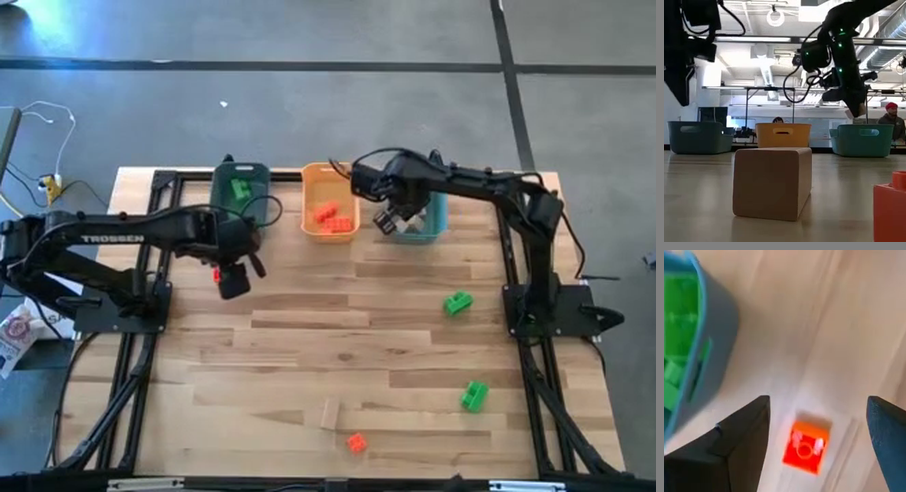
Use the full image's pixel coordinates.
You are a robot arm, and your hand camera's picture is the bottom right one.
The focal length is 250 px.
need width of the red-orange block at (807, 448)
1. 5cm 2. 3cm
2
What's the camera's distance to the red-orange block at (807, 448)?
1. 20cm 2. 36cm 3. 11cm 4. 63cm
1
